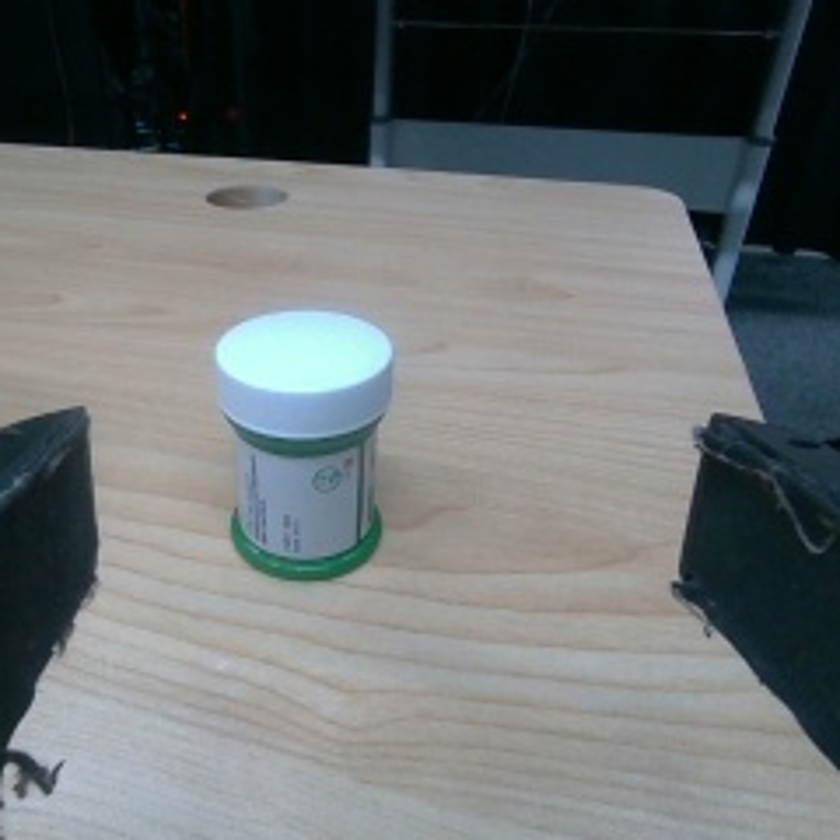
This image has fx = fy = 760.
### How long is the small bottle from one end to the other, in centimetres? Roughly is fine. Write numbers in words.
Six centimetres.

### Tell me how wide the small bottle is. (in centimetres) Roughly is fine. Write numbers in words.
Three centimetres.

